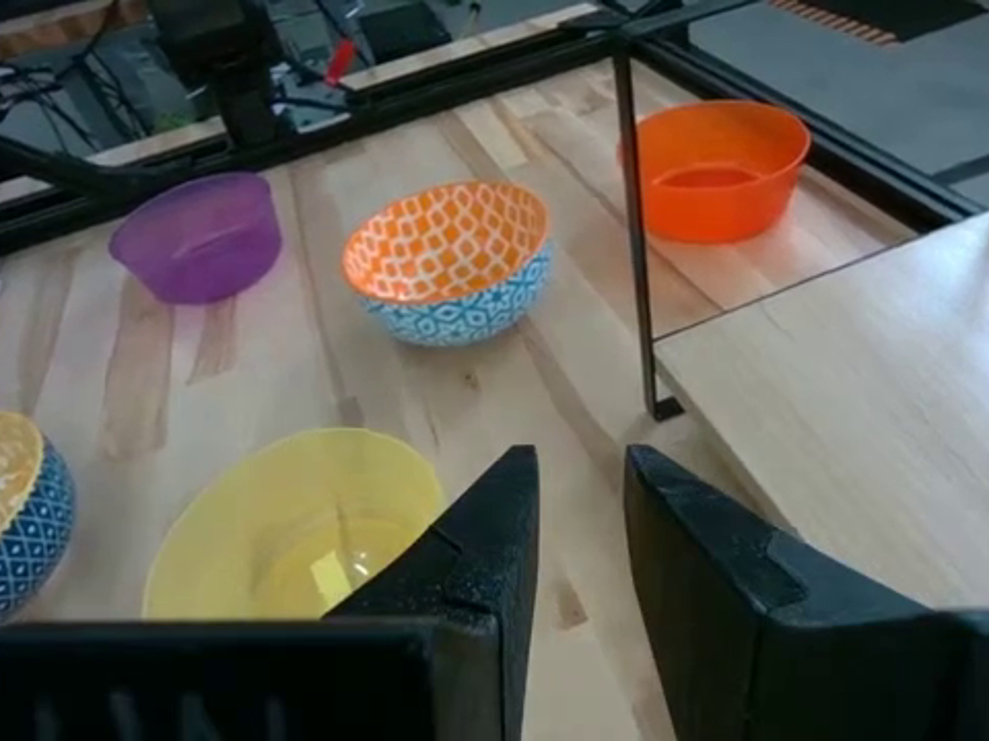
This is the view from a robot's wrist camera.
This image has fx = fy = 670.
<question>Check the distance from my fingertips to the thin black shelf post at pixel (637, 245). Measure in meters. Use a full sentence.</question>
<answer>The gap between the jaw tips and the thin black shelf post at pixel (637, 245) is about 0.168m.</answer>
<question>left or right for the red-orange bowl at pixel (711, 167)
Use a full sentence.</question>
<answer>Relative to the end effector, the red-orange bowl at pixel (711, 167) falls on the right.</answer>
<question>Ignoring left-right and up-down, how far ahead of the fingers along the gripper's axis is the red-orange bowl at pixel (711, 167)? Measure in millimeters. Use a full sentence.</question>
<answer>Counting only the direction the gripper points, the red-orange bowl at pixel (711, 167) is ahead of the jaw tips by 400mm.</answer>
